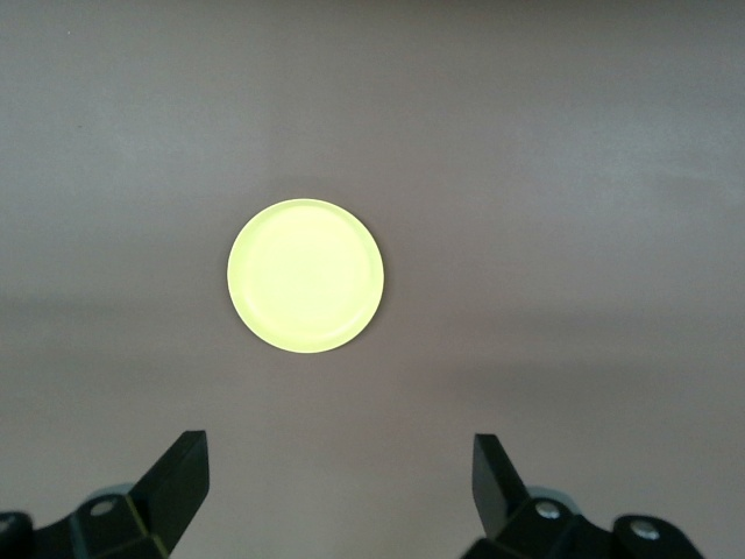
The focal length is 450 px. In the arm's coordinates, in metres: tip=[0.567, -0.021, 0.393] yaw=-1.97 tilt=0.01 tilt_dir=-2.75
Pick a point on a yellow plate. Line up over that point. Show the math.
Yellow plate: at (304, 262)
Where the gripper would land: (360, 290)
Offset right in the image ≈ -0.067 m
Offset up in the image ≈ 0.036 m
Image right, in the arm's axes = (cos(yaw), sin(yaw)) = (cos(-1.97), sin(-1.97)) = (-0.389, -0.921)
Image up, in the arm's axes = (-sin(yaw), cos(yaw)) = (0.921, -0.389)
Move = offset right × image right + offset up × image up = -0.067 × (-0.389, -0.921) + 0.036 × (0.921, -0.389) = (0.059, 0.048) m
Target = tip + move = (0.567, -0.021) + (0.059, 0.048) = (0.626, 0.027) m
Length of the move = √(0.059² + 0.048²) = 0.076 m
Lined up before moving (within 0.02 m)? 0.076 ≥ 0.02, so no
